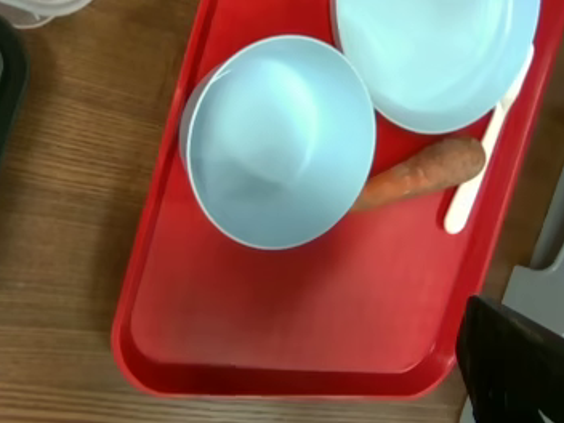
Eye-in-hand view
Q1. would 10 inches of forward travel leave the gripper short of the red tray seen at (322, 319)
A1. No

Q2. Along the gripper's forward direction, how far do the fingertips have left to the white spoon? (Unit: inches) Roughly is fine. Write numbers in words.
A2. Eleven inches

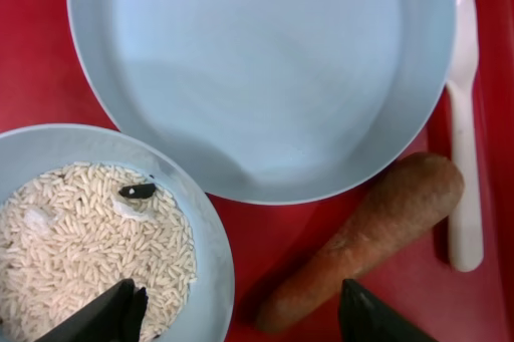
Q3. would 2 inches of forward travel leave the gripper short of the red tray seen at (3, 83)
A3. Yes

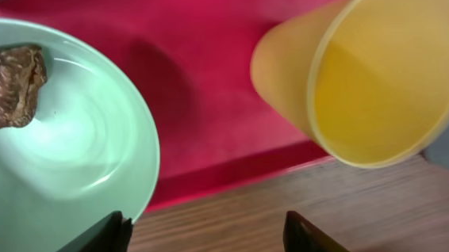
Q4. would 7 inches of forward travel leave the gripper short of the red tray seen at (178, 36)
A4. No

